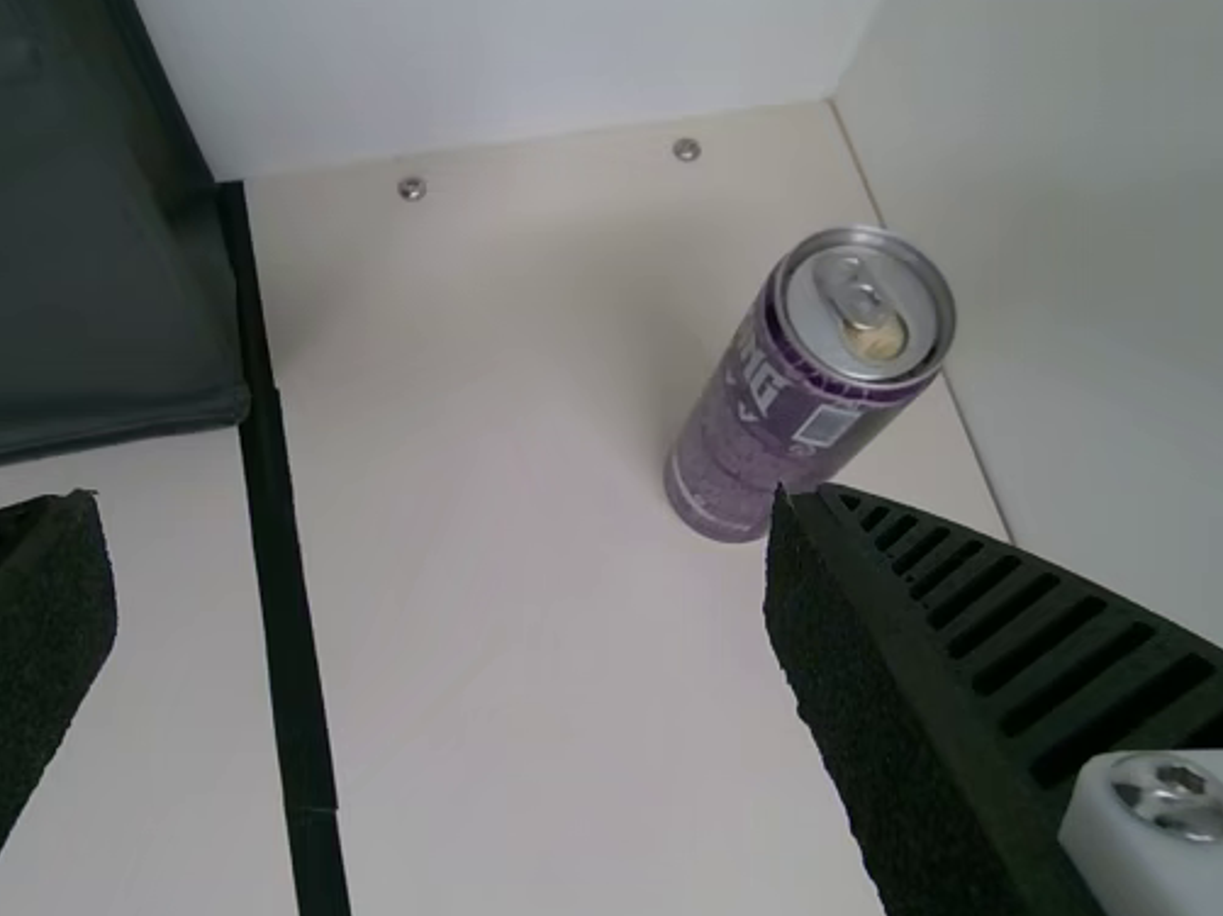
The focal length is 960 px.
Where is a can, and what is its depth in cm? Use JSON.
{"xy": [844, 334], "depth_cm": 27.1}
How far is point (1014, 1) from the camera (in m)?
0.357
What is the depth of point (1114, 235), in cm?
33.3
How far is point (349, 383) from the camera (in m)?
0.422
